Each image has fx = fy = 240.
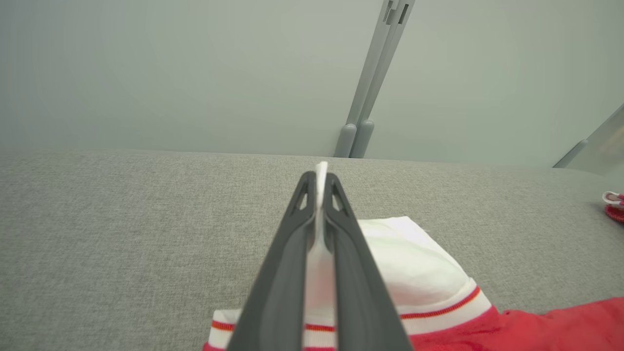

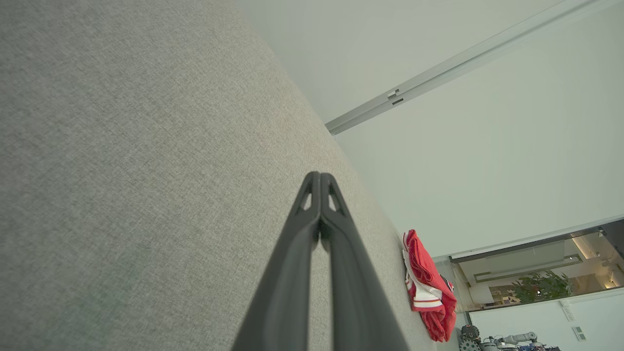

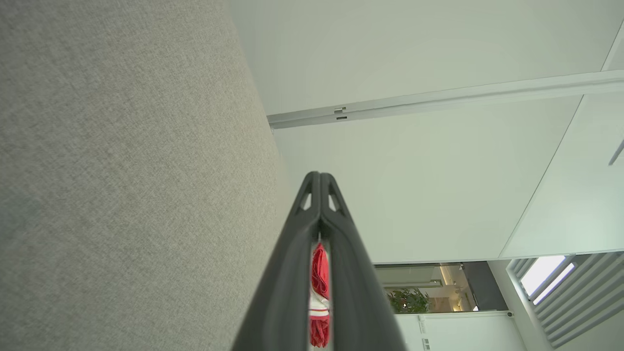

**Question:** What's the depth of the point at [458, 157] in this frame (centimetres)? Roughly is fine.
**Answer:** 83 centimetres

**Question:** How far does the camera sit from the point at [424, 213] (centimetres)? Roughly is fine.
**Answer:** 104 centimetres

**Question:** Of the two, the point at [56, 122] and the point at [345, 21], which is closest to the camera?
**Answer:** the point at [56, 122]

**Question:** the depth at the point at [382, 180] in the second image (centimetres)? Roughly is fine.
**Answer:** 94 centimetres

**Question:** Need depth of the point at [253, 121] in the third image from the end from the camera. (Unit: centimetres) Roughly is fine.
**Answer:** 51 centimetres

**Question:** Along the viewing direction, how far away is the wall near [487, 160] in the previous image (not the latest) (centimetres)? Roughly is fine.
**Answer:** 84 centimetres

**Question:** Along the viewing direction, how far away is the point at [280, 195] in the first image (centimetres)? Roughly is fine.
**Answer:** 21 centimetres

